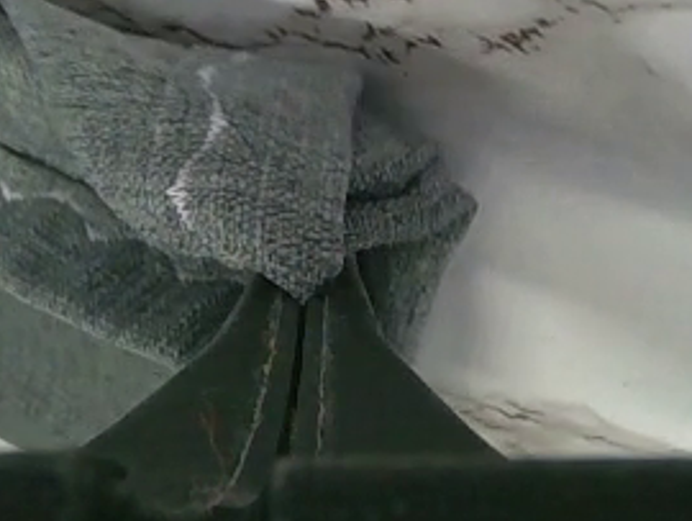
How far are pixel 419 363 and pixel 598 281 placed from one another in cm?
4.9

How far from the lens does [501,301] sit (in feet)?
0.59

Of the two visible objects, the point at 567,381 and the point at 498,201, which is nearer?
the point at 498,201

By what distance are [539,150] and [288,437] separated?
83 mm

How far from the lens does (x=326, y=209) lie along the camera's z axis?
0.14m

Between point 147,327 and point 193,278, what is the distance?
1.6 cm

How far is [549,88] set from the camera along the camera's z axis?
0.478ft

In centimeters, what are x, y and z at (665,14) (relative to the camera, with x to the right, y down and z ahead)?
(4.2, -3.2, 12.9)

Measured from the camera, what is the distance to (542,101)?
14.8 centimetres

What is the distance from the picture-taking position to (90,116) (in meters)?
0.16

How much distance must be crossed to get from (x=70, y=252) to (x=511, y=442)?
0.10m

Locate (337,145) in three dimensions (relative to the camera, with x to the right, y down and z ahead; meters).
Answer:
(-0.001, -0.017, 0.146)

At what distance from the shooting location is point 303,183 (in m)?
0.14

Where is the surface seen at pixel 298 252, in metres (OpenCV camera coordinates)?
(-0.006, -0.001, 0.137)

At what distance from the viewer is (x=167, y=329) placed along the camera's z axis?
0.648ft

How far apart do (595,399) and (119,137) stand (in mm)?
96

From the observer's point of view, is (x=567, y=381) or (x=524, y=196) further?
(x=567, y=381)

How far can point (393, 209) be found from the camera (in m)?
0.15

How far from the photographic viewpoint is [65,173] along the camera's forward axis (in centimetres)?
19.5

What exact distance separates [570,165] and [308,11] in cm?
4.8
